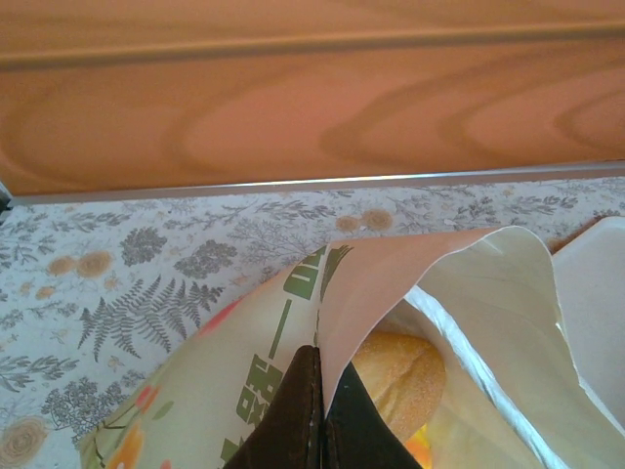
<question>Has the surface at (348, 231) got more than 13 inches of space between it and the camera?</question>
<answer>yes</answer>
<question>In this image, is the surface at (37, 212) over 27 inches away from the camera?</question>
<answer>no</answer>
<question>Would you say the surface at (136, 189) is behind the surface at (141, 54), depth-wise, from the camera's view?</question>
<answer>yes</answer>
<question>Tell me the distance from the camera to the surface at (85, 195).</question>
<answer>around 22 inches</answer>
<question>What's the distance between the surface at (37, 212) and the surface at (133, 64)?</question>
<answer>around 10 inches</answer>
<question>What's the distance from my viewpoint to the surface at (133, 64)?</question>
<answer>around 17 inches</answer>
